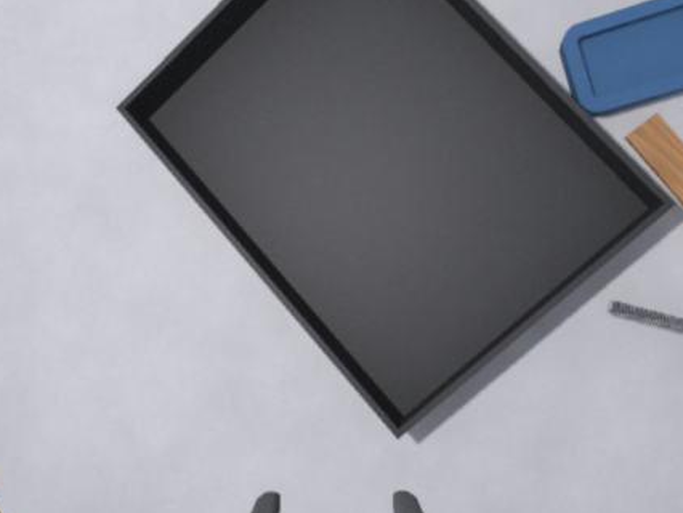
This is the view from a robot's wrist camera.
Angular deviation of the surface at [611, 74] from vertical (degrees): 90°
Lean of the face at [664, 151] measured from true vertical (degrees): 90°
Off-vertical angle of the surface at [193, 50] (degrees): 1°
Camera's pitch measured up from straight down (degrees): 11°
